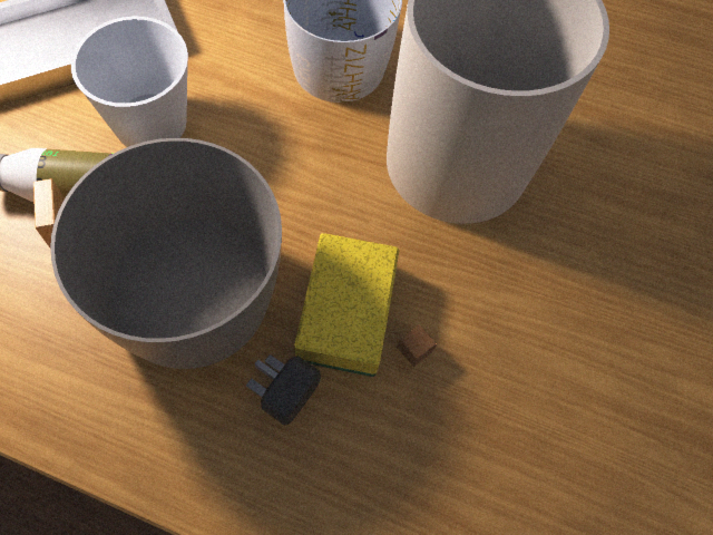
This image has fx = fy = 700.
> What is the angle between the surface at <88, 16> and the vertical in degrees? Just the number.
90
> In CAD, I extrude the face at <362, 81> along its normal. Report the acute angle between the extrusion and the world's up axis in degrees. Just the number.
83
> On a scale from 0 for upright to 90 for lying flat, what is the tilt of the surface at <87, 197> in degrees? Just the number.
4
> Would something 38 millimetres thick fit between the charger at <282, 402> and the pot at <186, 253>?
Nope.
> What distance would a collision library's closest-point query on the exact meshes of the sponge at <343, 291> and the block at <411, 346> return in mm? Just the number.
12
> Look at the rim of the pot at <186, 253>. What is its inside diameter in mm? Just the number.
144
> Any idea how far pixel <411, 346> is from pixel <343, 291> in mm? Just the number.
62
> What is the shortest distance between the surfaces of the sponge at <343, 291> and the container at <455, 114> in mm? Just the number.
52
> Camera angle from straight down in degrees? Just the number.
25
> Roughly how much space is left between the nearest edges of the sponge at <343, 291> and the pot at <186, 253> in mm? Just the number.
24
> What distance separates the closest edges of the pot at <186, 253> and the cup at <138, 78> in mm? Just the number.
49
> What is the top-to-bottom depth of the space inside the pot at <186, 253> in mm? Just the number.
90
